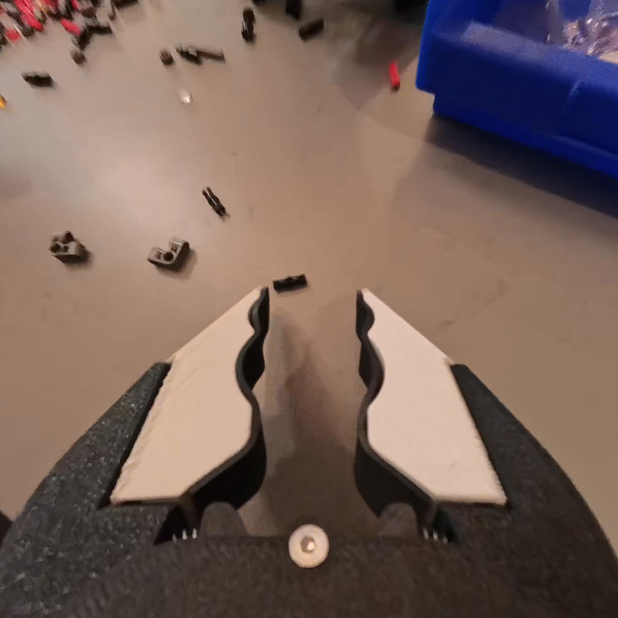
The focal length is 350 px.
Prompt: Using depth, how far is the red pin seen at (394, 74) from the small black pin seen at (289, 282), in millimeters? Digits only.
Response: 140

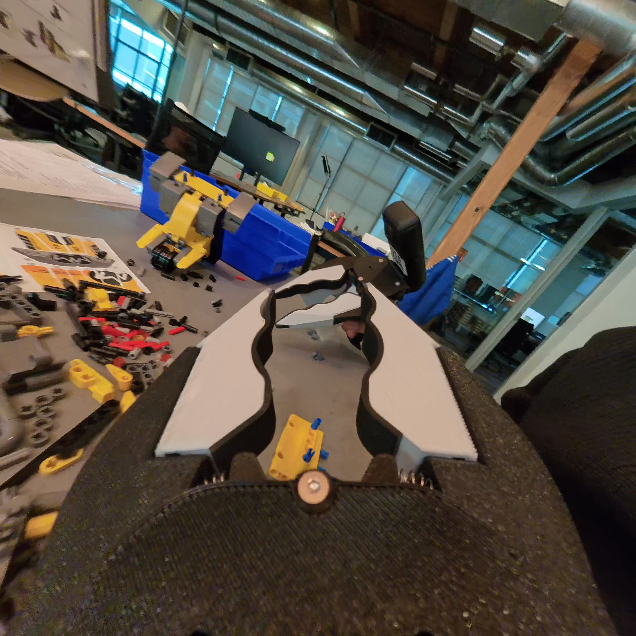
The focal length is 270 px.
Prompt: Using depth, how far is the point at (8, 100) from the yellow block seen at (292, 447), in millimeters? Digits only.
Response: 4897

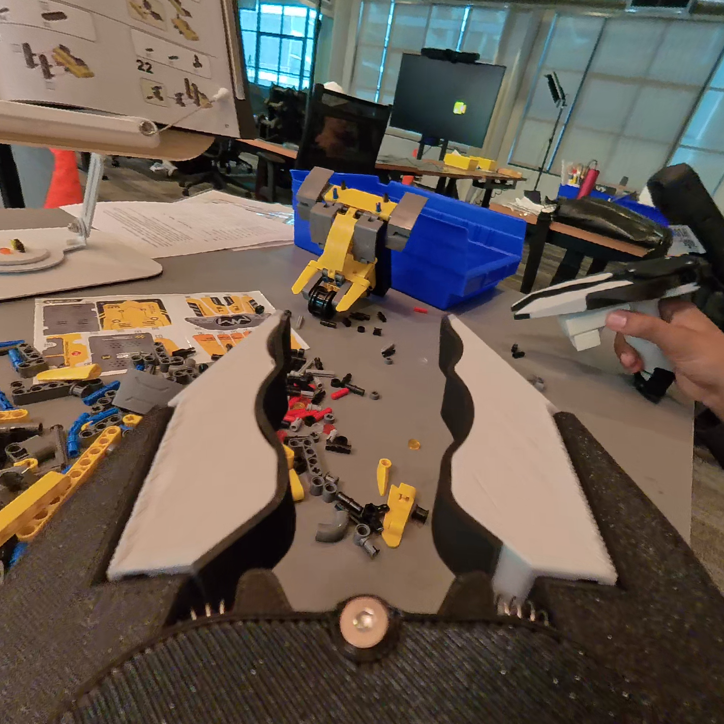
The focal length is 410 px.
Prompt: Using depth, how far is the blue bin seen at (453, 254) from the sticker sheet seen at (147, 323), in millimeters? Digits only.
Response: 320

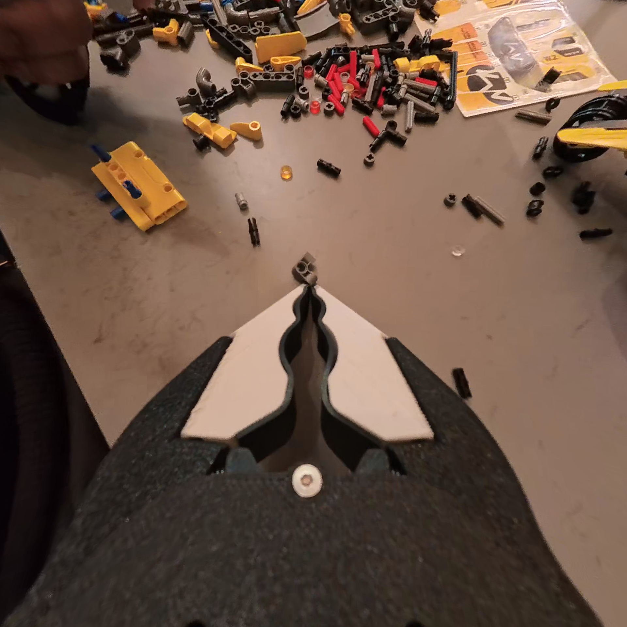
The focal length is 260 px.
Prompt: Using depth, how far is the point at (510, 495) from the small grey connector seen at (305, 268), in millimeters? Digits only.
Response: 129

